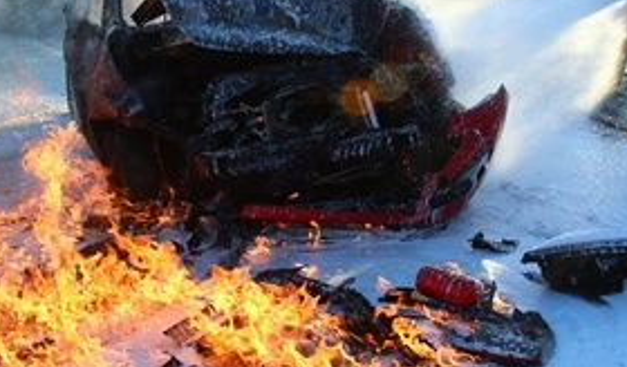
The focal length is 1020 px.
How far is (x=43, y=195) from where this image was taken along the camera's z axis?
628 cm

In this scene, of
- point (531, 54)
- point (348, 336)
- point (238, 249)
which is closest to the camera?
point (348, 336)

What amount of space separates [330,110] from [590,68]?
11.7 ft

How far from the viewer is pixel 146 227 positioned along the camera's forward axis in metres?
5.51

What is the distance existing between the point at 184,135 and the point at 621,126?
4.02m

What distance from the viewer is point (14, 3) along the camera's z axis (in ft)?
65.3

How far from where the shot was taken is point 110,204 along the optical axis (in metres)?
5.94

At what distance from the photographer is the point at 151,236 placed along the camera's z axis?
211 inches

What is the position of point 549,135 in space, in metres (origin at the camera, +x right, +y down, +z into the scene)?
(1.62, -0.33, 7.28)

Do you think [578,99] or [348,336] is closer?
[348,336]

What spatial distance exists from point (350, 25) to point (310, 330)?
7.07 ft

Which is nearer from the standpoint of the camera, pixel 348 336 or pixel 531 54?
pixel 348 336

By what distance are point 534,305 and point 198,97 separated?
83.5 inches

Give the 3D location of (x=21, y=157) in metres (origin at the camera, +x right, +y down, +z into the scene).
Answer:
(-2.13, -0.19, 7.32)

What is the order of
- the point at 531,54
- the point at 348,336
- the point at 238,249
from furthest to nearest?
the point at 531,54, the point at 238,249, the point at 348,336

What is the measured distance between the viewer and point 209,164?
501 centimetres

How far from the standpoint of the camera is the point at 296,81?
5.29 metres

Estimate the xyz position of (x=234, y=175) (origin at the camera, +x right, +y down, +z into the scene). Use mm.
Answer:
(-392, -39, 5025)

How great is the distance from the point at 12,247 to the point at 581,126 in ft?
14.6

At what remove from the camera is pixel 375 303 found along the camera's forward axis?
4.47 metres

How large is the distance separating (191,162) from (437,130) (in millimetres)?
1306

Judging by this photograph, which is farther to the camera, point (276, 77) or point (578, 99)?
point (578, 99)

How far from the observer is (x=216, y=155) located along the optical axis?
4.99 metres
